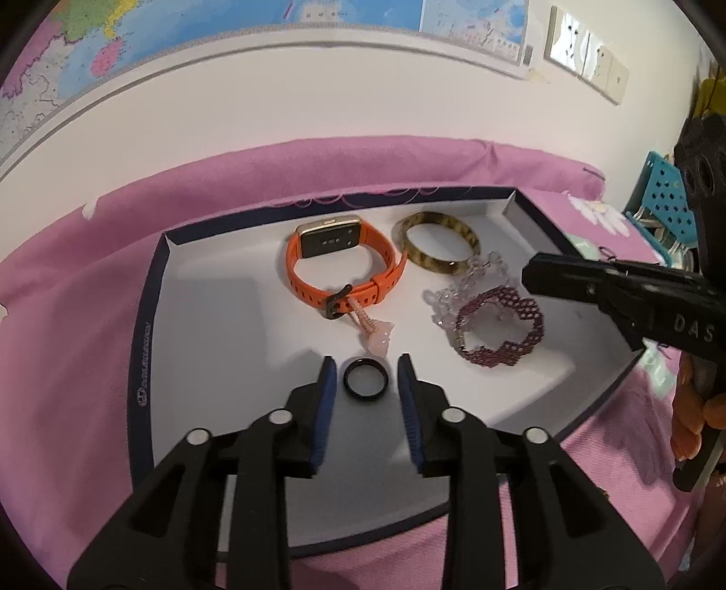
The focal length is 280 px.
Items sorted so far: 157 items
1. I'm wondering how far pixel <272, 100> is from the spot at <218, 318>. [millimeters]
183
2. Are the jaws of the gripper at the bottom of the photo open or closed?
The jaws of the gripper are open.
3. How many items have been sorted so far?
So far, 157 items have been sorted.
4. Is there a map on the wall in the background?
Yes, there is.
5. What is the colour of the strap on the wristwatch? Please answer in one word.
Orange
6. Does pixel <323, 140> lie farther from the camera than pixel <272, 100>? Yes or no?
yes
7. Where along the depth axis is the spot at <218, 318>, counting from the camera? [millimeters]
146
